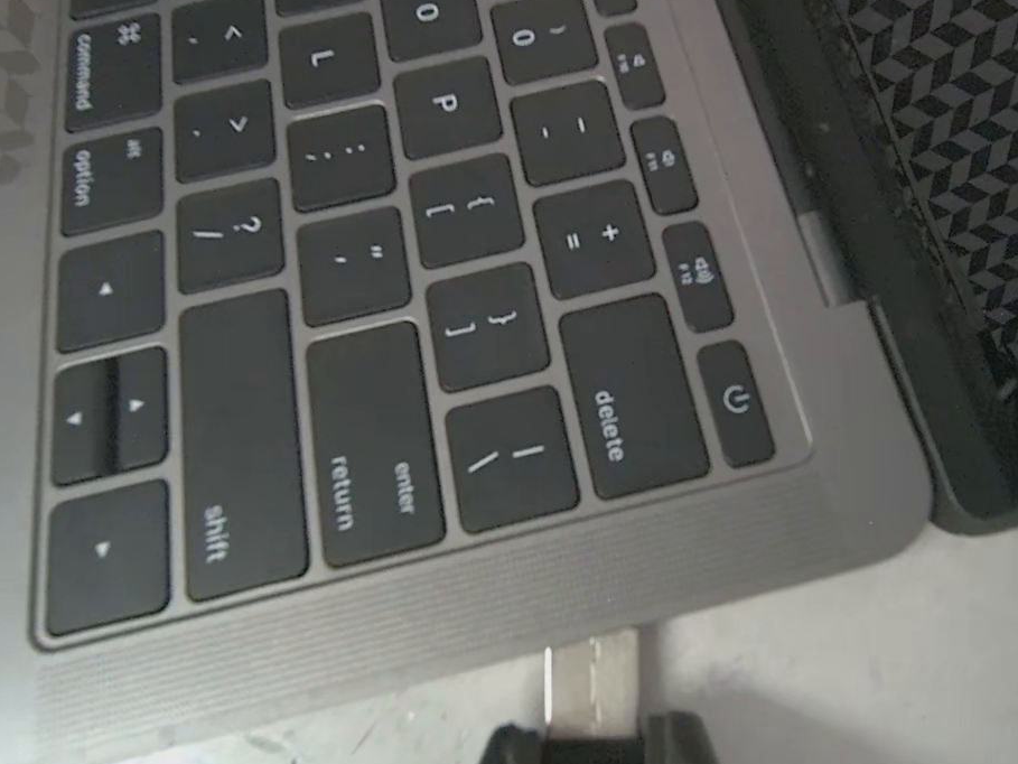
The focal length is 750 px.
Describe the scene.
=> An open grey laptop with a dark keyboard sits on a pale surface, seen from above and turned sideways. At the bottom edge, dark gripper tips are by a small silvery piece next to the laptop's side. A grey and black geometric pattern shows at the upper right.
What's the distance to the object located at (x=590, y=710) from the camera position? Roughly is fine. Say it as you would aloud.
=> four inches
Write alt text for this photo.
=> A close-up of a laptop keyboard turned sideways, with a small silvery piece between dark gripper tips at the laptop's edge.
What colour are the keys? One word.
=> Black
